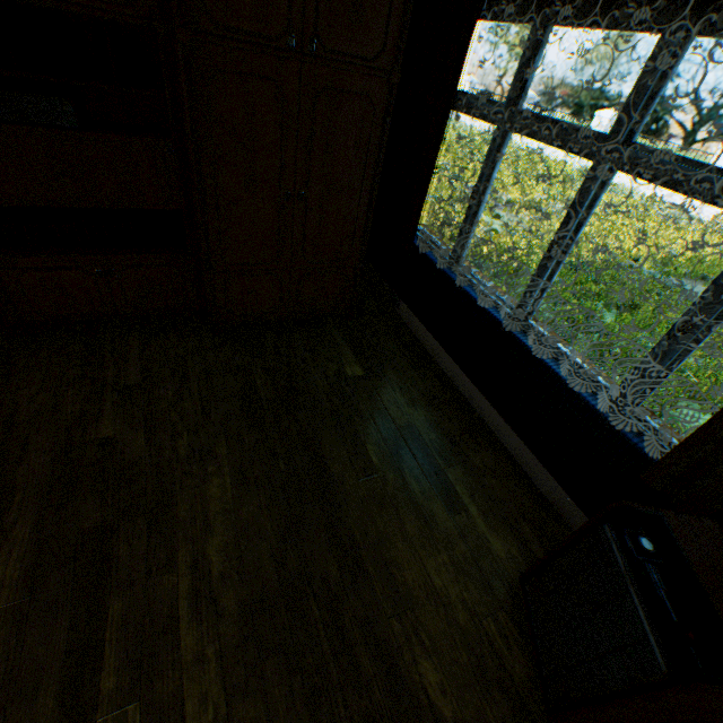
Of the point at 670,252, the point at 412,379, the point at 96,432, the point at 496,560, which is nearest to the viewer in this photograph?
the point at 496,560

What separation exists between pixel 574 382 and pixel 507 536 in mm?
1051

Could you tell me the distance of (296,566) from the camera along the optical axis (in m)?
1.93

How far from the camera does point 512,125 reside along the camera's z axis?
248cm

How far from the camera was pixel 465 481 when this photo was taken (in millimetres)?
2510

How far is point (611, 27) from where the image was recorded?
6.20 feet

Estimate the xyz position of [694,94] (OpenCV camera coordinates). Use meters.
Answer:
(42.19, -33.88, 45.84)

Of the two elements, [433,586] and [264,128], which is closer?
[433,586]

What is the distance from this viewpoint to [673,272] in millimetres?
8266

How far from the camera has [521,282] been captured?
21.0ft

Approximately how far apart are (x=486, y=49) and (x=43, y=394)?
68.5 metres

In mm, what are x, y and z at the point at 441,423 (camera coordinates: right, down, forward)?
(635, 491, 2881)

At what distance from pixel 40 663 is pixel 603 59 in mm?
70323

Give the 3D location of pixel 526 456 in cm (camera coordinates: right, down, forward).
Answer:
(120, 69, 263)

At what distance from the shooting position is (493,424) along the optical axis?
9.50ft

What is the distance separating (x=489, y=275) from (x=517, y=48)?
63372 mm

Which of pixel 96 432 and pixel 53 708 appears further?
pixel 96 432

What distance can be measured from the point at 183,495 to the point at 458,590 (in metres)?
1.64

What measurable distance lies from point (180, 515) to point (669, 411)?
542 cm

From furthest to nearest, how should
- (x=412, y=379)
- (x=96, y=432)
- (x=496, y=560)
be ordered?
(x=412, y=379) > (x=96, y=432) > (x=496, y=560)

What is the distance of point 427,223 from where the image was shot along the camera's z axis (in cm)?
776

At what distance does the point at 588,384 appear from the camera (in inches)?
88.5

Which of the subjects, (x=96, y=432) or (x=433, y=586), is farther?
(x=96, y=432)
